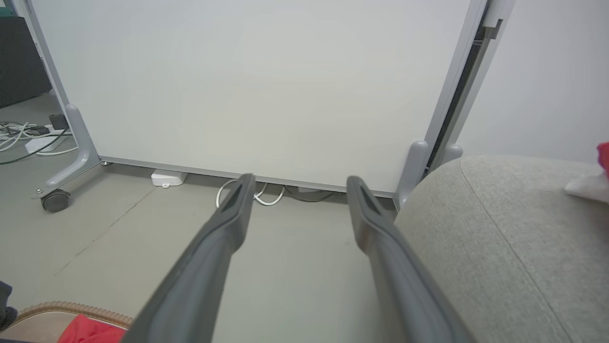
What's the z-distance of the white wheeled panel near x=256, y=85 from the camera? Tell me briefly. Somewhere near 539 millimetres.
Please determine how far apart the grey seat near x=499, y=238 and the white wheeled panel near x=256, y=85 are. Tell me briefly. Looks like 510 millimetres.
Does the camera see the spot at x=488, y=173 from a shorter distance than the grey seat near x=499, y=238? nope
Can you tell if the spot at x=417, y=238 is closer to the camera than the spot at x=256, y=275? yep
